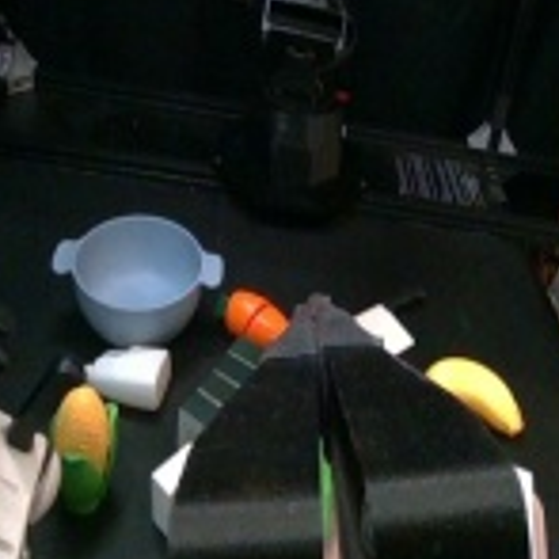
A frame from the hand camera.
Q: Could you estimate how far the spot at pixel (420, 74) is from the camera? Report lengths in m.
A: Approx. 0.869 metres.
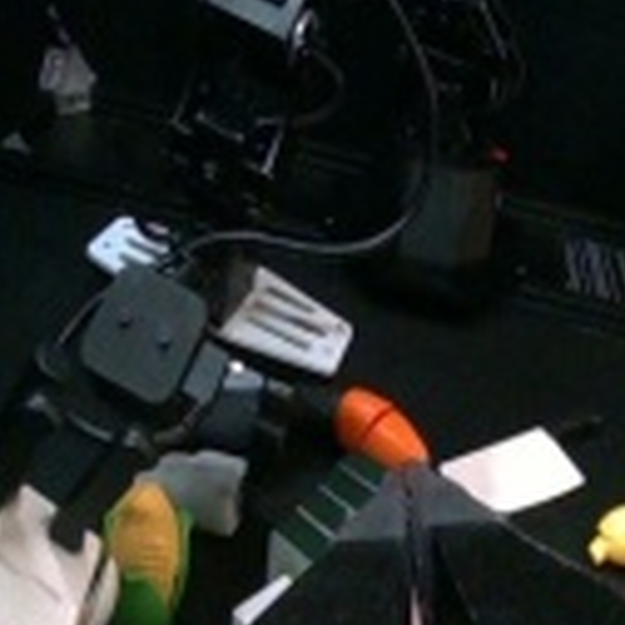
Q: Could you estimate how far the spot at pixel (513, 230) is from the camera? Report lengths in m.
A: Approx. 0.832 metres.
